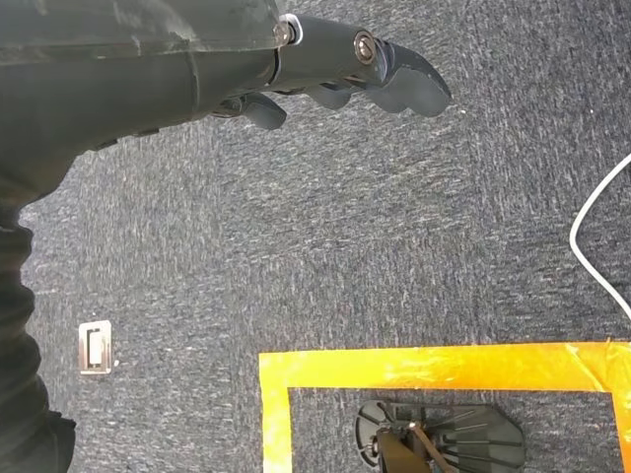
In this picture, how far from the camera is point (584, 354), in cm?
48.4 cm
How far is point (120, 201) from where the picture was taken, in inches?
39.5 in
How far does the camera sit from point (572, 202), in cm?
50.9 cm
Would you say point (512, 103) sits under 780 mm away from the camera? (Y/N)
Y
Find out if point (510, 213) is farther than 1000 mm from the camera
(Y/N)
N
